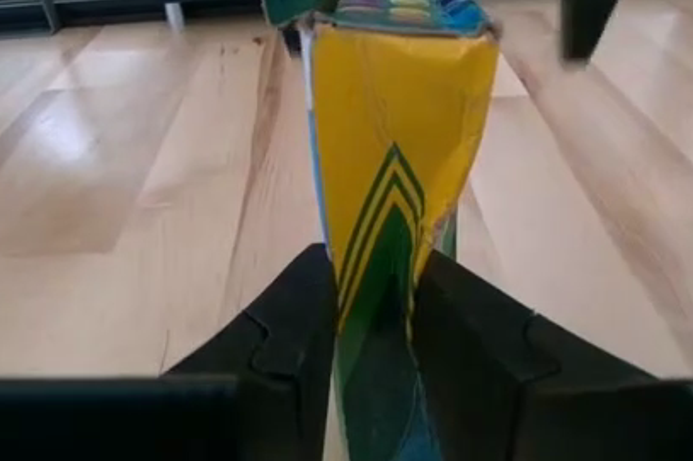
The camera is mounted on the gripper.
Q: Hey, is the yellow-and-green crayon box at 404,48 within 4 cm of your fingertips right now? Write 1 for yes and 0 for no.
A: 0
